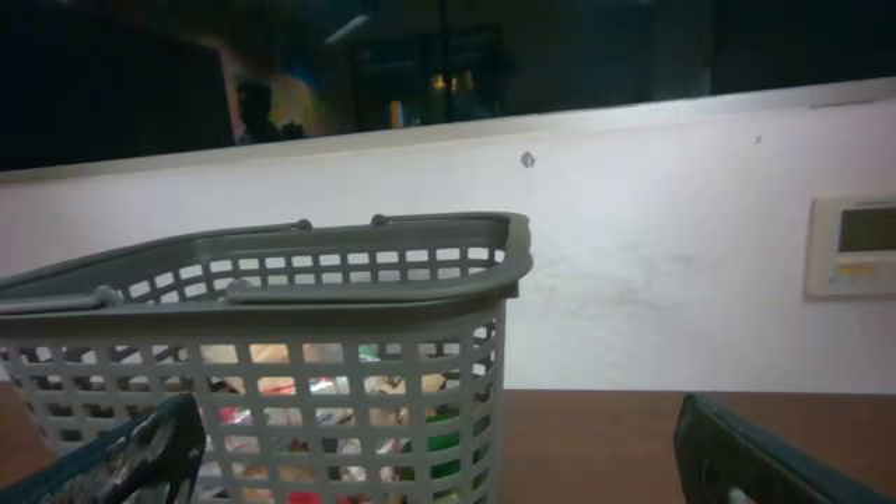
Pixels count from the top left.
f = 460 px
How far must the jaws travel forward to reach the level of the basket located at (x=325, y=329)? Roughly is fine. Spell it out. Fifteen centimetres
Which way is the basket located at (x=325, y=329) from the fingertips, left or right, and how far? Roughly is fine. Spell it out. Seven centimetres left
